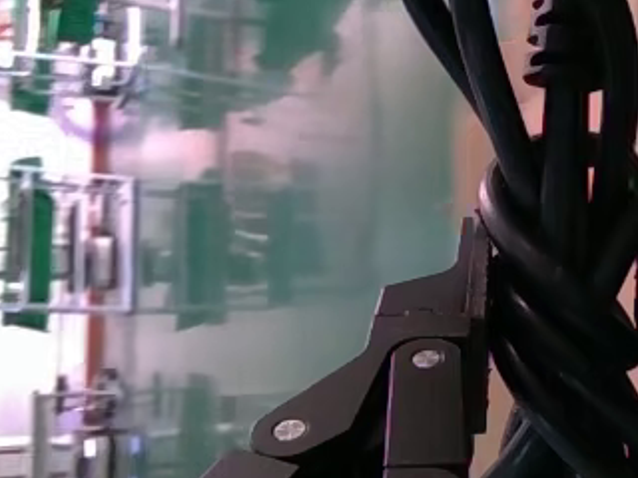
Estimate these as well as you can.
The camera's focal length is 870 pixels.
Estimate the distance between the camera and the spot at pixel (94,441).
A) 3.61 m
B) 7.12 m
C) 14.04 m
-> B
Tell me the distance from the viewpoint to the spot at pixel (130,255).
A) 11.21 m
B) 6.44 m
-> B
From where this photo was taken, how far away is the spot at pixel (230,349)?
A) 3.93 m
B) 1.98 m
-> A
Tell me the distance between the camera and the spot at pixel (74,152).
A) 4.57 m
B) 2.63 m
C) 7.93 m
D) 1.52 m
-> C
Distance, the spot at pixel (166,267) to the spot at pixel (94,441)?
A) 1.64 m
B) 2.36 m
-> B
